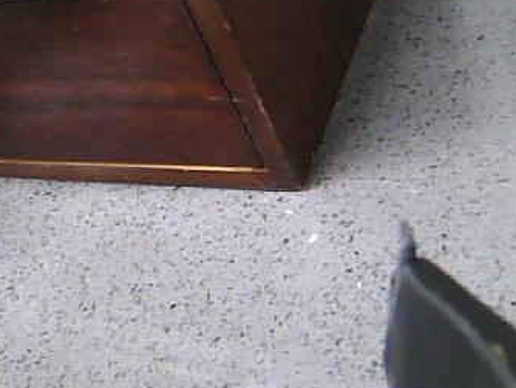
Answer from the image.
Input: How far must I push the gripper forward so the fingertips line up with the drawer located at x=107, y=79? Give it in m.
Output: About 0.217 metres.
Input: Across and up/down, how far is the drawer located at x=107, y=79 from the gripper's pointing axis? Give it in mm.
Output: Left 31 millimetres and down 33 millimetres.
